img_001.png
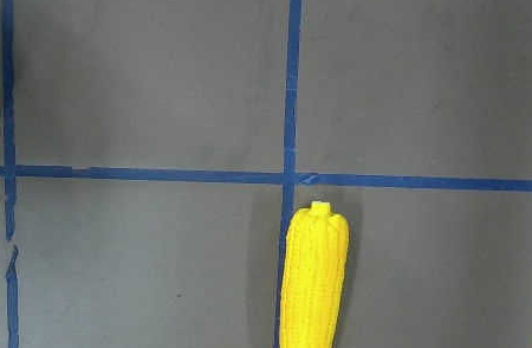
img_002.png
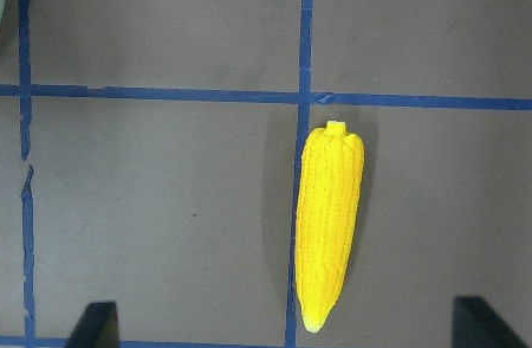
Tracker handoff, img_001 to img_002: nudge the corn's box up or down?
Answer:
Up
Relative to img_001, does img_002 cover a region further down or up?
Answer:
Down
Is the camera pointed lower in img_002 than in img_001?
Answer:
Yes
